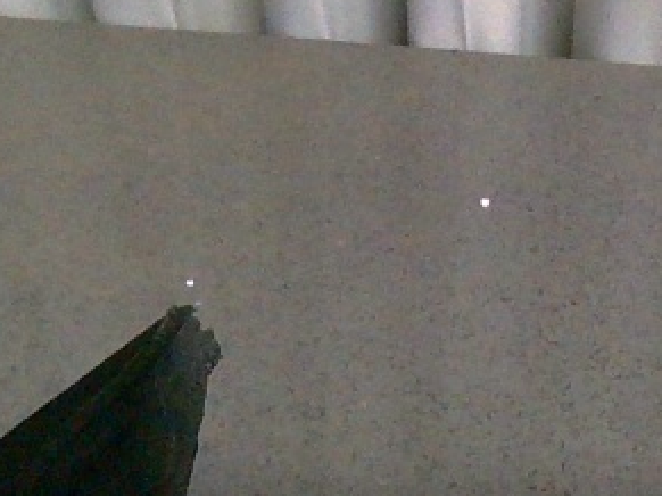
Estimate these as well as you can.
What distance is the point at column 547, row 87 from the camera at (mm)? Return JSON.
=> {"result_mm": 673}
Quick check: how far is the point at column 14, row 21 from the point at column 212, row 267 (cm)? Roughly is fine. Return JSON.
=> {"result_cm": 44}
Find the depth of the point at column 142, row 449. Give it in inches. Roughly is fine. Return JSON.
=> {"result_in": 4}
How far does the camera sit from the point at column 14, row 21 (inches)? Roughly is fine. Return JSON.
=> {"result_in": 33}
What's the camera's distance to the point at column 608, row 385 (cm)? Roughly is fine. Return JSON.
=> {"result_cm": 42}
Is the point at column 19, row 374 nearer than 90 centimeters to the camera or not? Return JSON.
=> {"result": true}
